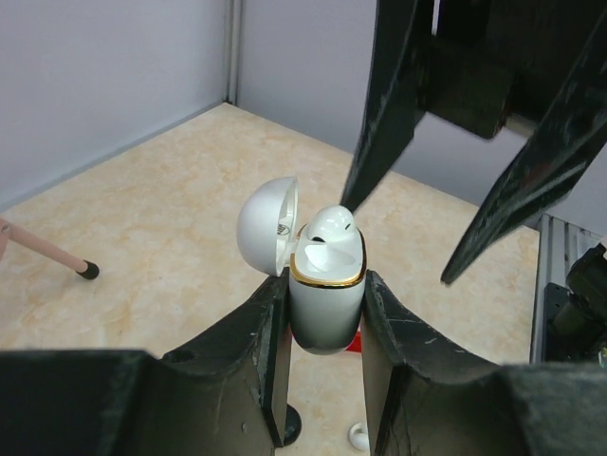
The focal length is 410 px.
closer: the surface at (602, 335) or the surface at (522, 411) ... surface at (522, 411)
